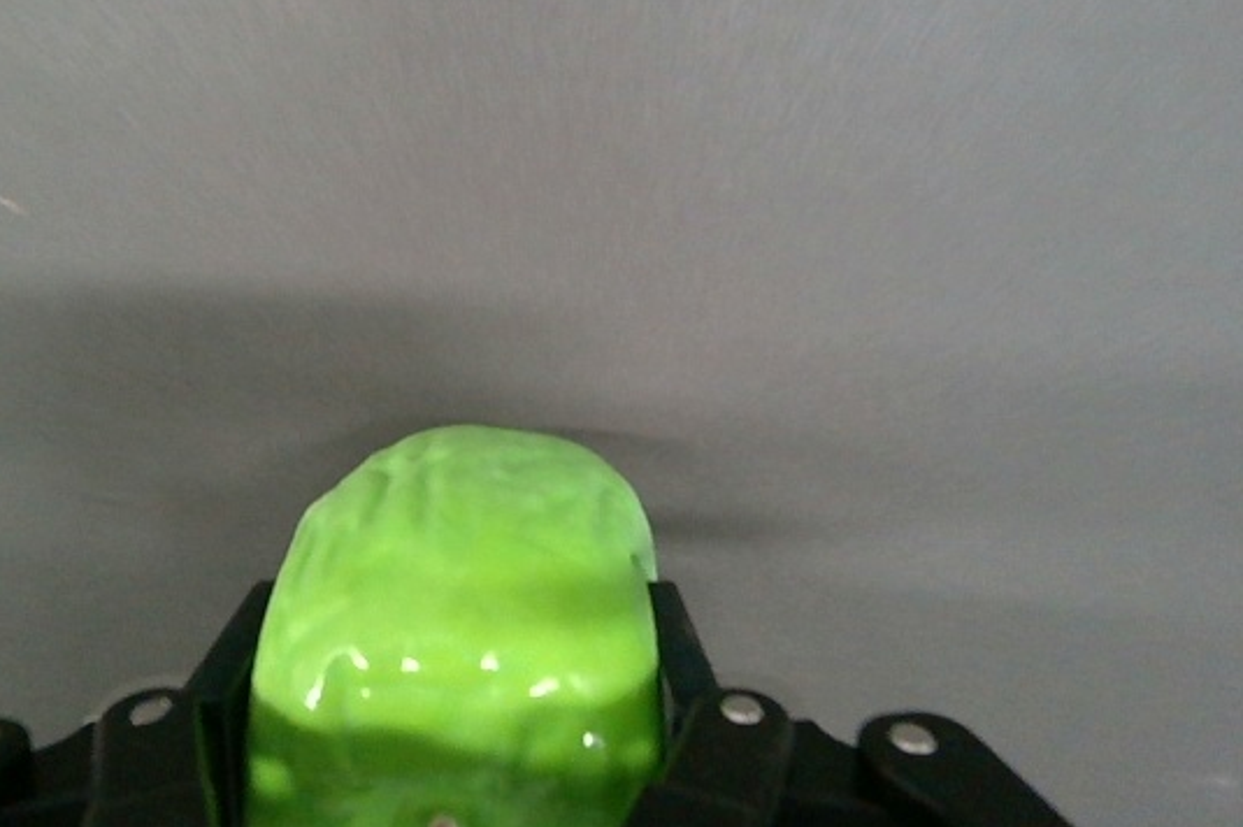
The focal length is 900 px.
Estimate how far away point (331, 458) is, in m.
0.190
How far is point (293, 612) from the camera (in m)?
0.123
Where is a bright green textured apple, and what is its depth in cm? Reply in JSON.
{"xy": [456, 642], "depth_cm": 11.6}
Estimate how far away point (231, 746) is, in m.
0.122
